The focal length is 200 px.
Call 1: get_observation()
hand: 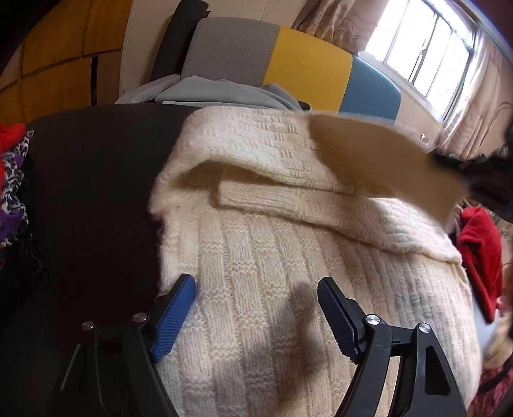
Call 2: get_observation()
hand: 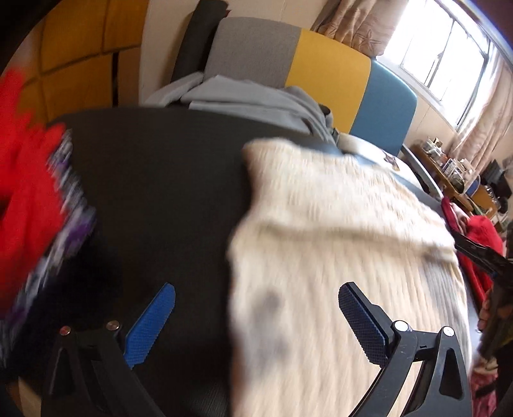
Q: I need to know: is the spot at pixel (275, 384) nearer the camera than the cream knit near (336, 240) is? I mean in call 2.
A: yes
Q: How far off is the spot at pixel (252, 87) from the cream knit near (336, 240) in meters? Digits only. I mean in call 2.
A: 0.707
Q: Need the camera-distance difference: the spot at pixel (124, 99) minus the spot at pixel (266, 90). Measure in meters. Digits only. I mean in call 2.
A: 0.173
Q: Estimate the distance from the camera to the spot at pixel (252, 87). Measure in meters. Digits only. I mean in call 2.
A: 0.640
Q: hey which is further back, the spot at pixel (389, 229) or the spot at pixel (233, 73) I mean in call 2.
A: spot at pixel (233, 73)
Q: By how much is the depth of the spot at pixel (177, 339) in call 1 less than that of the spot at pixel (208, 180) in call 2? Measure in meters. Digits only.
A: 0.156
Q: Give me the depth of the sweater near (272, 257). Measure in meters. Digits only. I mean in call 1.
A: 0.141
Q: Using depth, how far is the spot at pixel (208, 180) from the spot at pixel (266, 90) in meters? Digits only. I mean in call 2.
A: 0.611
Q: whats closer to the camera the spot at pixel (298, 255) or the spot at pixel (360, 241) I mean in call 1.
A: spot at pixel (298, 255)
